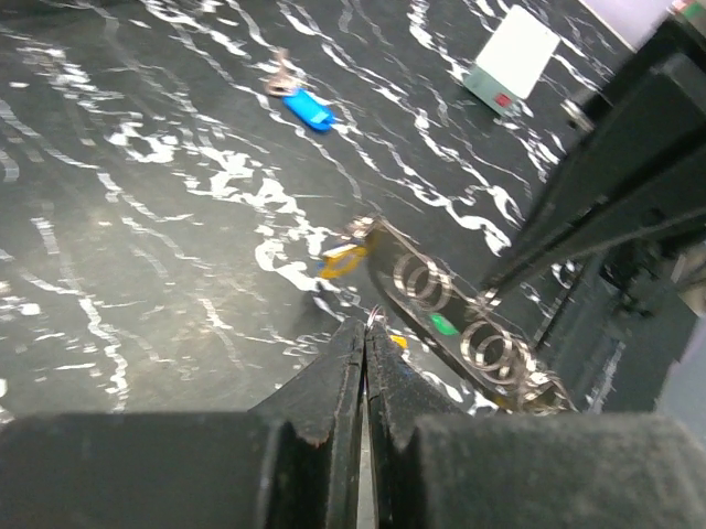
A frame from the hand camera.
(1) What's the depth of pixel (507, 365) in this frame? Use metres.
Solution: about 0.226m
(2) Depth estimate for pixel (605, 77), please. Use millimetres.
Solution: about 552mm
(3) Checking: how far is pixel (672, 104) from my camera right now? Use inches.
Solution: about 5.7in
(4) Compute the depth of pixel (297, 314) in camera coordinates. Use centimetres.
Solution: about 34.2cm
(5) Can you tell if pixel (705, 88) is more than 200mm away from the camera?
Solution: nope
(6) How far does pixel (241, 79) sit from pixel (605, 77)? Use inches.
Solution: about 16.8in
